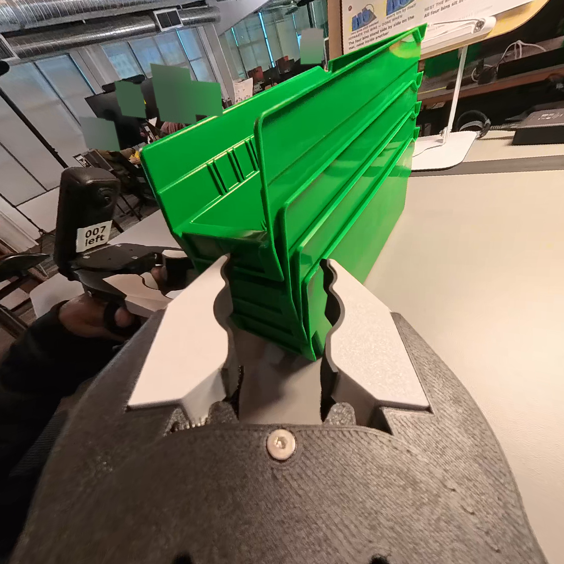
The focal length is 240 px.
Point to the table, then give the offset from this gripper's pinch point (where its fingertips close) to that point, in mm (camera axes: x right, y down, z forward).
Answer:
(473, 274), offset (190, 8, 80)

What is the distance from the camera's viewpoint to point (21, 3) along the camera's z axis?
3.148 m

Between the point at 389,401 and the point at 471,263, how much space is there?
0.249 m

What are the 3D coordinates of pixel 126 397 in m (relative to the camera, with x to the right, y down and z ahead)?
(-0.041, 0.030, 0.062)

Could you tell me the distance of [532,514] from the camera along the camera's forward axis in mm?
120

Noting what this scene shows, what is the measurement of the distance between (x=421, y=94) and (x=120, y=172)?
399.1 cm

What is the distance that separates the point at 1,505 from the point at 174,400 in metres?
0.427

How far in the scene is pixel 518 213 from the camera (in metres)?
0.273

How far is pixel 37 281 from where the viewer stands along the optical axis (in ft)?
6.885

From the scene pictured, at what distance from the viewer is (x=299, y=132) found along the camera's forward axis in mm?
121

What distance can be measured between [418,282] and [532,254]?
104 millimetres

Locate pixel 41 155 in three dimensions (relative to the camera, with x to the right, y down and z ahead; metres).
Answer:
(-5.037, -2.646, 4.963)

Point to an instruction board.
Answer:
(381, 24)

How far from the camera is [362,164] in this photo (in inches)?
7.44

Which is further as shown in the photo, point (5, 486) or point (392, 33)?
point (392, 33)

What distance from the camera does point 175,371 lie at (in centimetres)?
6.9

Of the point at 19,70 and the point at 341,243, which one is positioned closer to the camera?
the point at 341,243

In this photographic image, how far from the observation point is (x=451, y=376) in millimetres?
70

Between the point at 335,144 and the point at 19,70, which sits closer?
the point at 335,144
